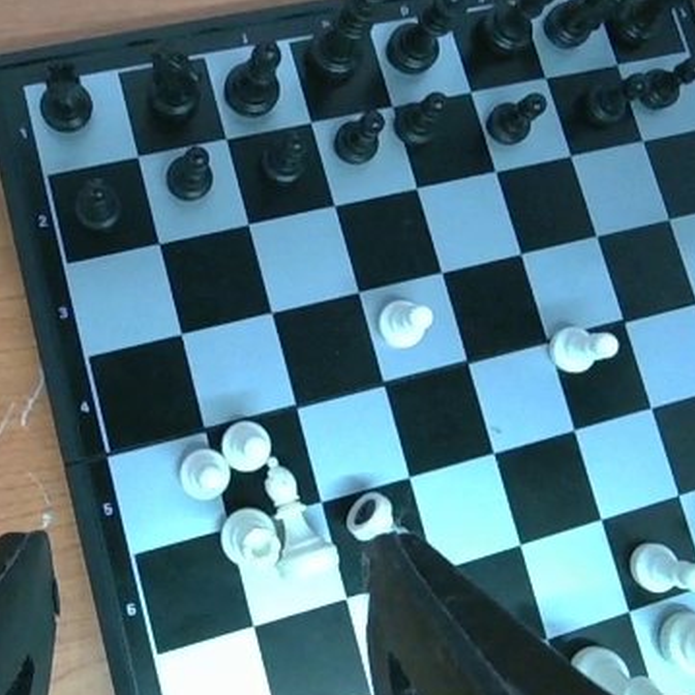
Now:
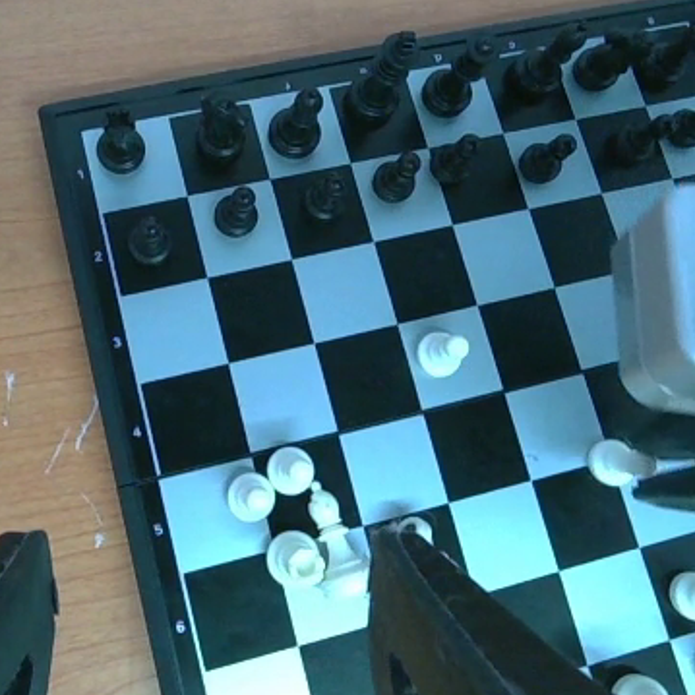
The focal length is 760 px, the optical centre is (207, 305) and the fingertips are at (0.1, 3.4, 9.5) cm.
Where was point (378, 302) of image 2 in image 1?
[339, 270]
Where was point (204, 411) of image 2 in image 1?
[156, 384]
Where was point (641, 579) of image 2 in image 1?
[603, 552]
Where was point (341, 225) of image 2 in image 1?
[301, 188]
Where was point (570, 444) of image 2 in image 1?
[533, 416]
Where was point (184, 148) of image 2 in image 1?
[135, 105]
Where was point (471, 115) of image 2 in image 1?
[438, 72]
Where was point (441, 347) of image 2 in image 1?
[403, 316]
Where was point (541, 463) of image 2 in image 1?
[504, 436]
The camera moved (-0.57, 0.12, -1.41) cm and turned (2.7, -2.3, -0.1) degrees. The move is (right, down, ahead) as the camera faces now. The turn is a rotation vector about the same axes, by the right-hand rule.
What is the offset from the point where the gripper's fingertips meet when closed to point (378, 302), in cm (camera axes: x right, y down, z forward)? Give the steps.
In image 1: (339, 270)
Lens distortion: small
Without the rotation = (339, 270) rotated by (-2.7, 2.3, 0.1) degrees = (371, 306)
Shift in x = 371 - 378 = -7 px, too small to triangulate
Depth by eye ≈ 27.5 cm
Right of the camera = (x - centre x) × depth / focal length = (378 - 207) × 27.5 / 760 = 6.2 cm
Down from the camera = (y - centre y) × depth / focal length = (302 - 305) × 27.5 / 760 = -0.1 cm
Offset = (right, down, depth) - fingertips = (6.2, -0.1, 27.5) - (0.1, 3.4, 9.5) = (6.1, -3.5, 18.0) cm
Between the fingers? no
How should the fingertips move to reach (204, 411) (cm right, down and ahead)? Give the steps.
In image 1: (156, 384)
Lens distortion: small
Without the rotation = (156, 384) rotated by (-2.7, 2.3, 0.1) degrees = (186, 420)
Shift in x = 186 - 204 = -18 px
Pixels from centre = 186 - 207 = -21 px
Depth = (focal length × move right - pixels from centre × move ahead) / shift = (760 × (-0.57) - (-21) × (-1.41)) / (-18) = (-433.2 - 29.61) / (-18) = -462.81 / (-18) = 25.7 cm
Right of the camera = (x - centre x) × depth / focal length = (204 - 207) × 25.7 / 760 = -0.1 cm
Down from the camera = (y - centre y) × depth / focal length = (411 - 305) × 25.7 / 760 = 3.6 cm
Offset = (right, down, depth) - fingertips = (-0.1, 3.6, 25.7) - (0.1, 3.4, 9.5) = (-0.2, 0.2, 16.2) cm
Between the fingers? no
